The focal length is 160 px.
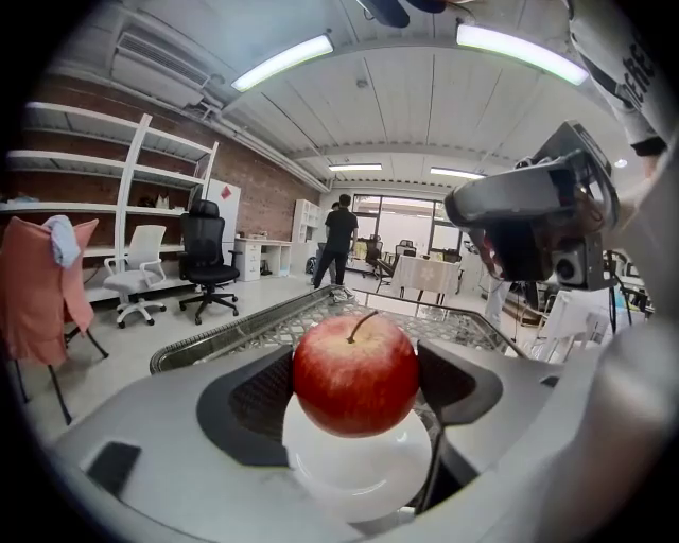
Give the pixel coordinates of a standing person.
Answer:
[341,239]

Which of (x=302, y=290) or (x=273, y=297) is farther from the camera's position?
(x=302, y=290)

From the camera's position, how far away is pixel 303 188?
12.982 ft

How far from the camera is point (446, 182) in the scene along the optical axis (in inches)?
129.34

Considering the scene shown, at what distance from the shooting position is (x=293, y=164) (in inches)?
112.32

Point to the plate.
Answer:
(355, 471)

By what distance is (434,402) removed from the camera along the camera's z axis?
0.076 meters

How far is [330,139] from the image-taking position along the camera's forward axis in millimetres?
2409

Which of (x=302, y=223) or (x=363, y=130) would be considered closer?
(x=363, y=130)

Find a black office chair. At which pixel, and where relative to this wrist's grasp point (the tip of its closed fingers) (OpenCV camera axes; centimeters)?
[207,261], offset (-147.1, -12.0, 122.5)

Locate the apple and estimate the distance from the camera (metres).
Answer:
[355,371], 0.075 metres

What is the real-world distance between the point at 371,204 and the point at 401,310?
435.9 centimetres

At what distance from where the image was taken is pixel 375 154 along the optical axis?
2.483m

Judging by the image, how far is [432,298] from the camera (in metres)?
2.576

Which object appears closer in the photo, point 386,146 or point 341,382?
point 341,382

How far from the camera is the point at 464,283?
131.68 inches

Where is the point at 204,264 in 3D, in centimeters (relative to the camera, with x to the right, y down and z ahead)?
(-147.8, -3.3, 130.5)

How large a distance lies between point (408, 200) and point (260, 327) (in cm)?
462.1

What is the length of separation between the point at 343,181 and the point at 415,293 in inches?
143.98

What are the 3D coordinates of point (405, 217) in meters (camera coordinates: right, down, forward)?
(1.580, -1.377, 4.135)

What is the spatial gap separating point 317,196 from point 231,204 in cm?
316.8
